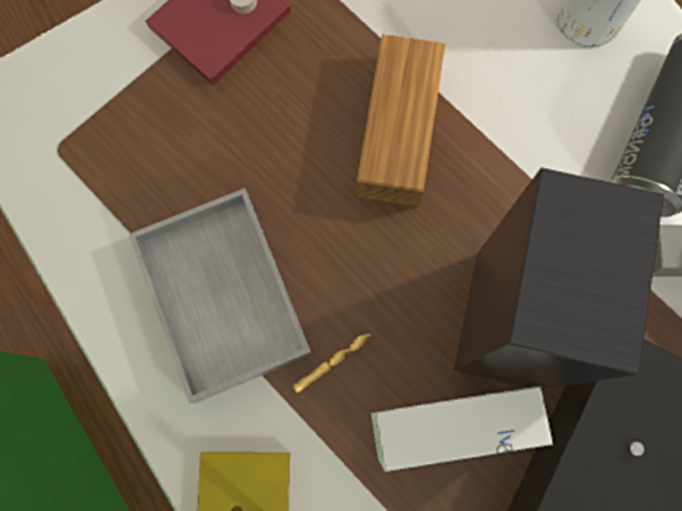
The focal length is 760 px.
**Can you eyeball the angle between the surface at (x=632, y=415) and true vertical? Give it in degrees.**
90°.

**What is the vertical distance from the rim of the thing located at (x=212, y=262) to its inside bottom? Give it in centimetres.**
1.7 cm.

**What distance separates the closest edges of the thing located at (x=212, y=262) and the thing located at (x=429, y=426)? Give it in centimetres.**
5.8 cm.

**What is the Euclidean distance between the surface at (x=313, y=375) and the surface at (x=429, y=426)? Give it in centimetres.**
13.8 cm.

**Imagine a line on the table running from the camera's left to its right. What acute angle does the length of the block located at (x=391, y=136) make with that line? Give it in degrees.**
80°.

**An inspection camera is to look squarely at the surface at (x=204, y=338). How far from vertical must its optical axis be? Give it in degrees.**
0°.

